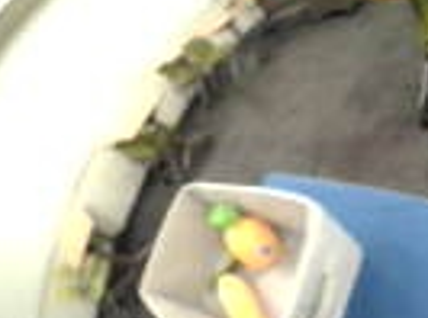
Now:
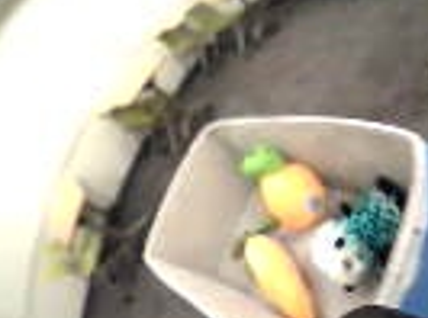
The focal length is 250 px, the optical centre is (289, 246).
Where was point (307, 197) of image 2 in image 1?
[259, 246]
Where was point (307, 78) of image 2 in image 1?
[297, 109]
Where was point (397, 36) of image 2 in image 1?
[381, 62]
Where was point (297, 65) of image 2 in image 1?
[288, 97]
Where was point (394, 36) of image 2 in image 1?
[378, 62]
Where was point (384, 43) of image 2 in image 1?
[369, 69]
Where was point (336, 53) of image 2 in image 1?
[323, 82]
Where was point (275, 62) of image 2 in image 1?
[268, 94]
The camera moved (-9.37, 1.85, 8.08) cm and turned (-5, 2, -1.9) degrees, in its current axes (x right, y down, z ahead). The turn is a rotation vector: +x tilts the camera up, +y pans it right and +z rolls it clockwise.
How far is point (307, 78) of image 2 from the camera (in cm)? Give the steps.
Match in image 1: (297, 109)
Lens distortion: too large to triangulate
Depth ≈ 161.4 cm
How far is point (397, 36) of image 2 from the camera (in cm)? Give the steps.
Match in image 1: (381, 62)
Lens distortion: too large to triangulate
Depth ≈ 139.8 cm
